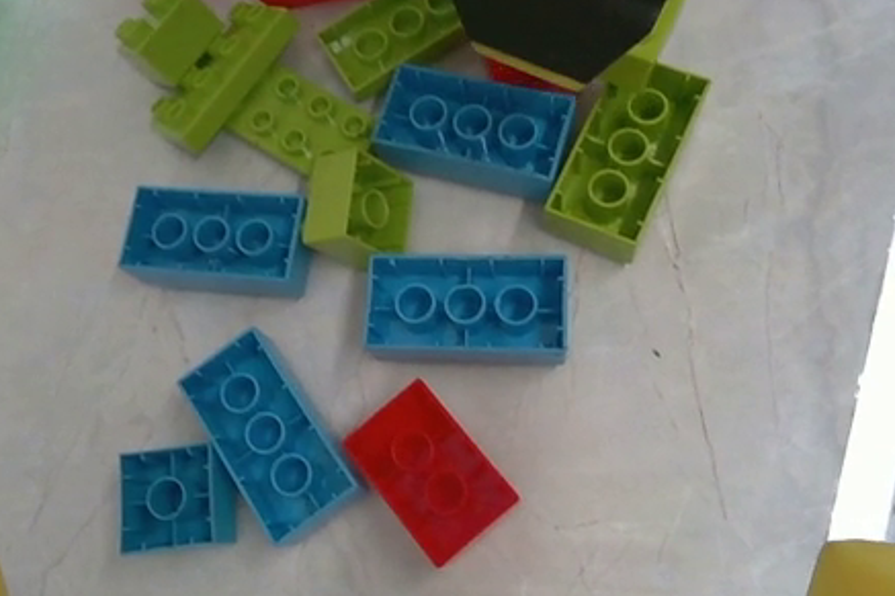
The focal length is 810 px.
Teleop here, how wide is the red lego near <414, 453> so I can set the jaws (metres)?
0.03 metres
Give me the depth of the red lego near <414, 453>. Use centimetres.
24 centimetres
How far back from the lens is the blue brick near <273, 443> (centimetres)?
26 centimetres
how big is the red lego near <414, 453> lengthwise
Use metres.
0.05 metres
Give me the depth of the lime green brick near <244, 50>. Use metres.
0.30 metres
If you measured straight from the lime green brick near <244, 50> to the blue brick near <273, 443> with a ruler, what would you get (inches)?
6 inches
